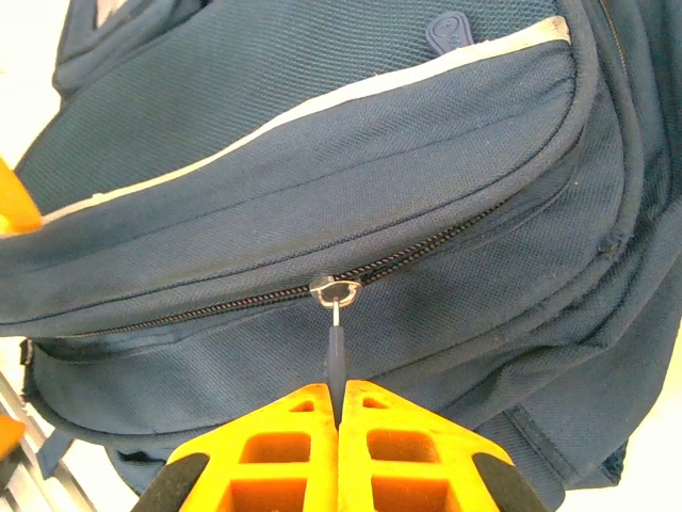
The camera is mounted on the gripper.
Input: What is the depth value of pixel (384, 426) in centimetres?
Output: 7.2 centimetres.
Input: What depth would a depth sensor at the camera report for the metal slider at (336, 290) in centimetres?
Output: 11.4 centimetres.
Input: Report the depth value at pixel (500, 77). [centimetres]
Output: 11.6 centimetres.
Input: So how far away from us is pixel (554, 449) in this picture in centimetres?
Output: 15.3 centimetres.
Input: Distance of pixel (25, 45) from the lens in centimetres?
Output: 49.8 centimetres.
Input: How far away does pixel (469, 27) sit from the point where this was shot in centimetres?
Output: 12.9 centimetres.
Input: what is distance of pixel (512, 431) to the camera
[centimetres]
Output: 15.0 centimetres.
